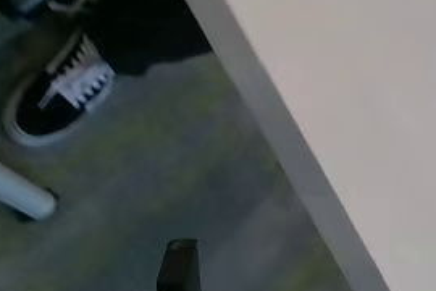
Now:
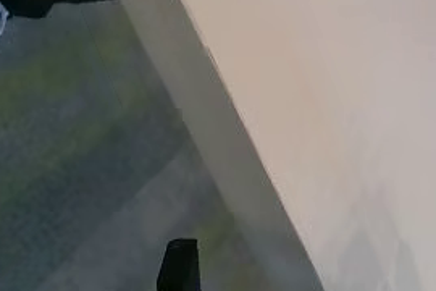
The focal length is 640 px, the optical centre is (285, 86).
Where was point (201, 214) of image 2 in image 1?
[295, 251]
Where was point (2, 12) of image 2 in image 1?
[109, 73]
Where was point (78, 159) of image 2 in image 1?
[179, 201]
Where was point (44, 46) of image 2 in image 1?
[145, 100]
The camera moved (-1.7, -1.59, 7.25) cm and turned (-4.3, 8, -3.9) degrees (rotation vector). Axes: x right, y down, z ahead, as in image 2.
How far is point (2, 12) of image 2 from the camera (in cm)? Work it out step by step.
Match in image 1: (109, 73)
Lens distortion: small
Corrected for the turn = (109, 73) rotated by (4.3, -8, 3.9) degrees = (10, 7)
Parallax in x = 10 - 2 = 8 px, too small to triangulate
Depth by eye: about 87.9 cm
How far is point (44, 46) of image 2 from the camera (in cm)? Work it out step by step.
Match in image 1: (145, 100)
Lens distortion: small
Corrected for the turn = (145, 100) rotated by (4.3, -8, 3.9) degrees = (48, 38)
Parallax in y = 38 - 46 = -8 px, too small to triangulate
Depth by eye: about 105.0 cm
